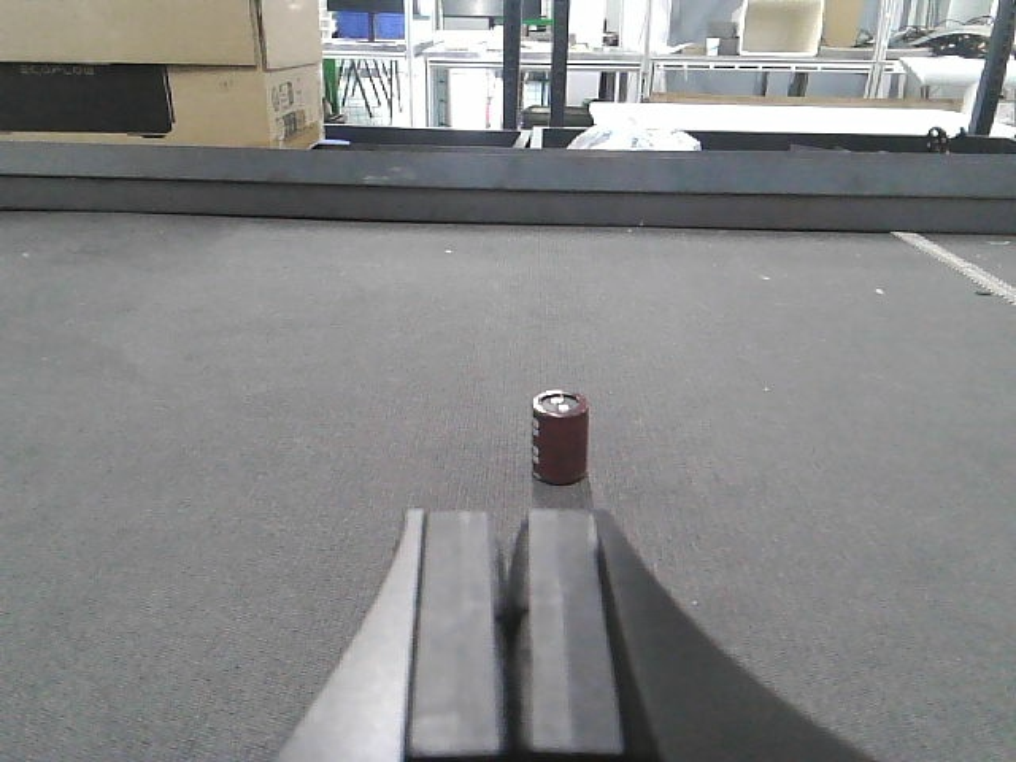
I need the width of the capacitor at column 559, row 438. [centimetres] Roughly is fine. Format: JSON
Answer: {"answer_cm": 3}
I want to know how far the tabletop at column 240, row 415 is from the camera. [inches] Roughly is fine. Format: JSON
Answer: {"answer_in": 19}
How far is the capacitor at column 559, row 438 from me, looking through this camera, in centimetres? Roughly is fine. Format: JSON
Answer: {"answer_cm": 39}
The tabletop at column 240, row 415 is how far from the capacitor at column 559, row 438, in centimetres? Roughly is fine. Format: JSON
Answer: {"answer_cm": 21}
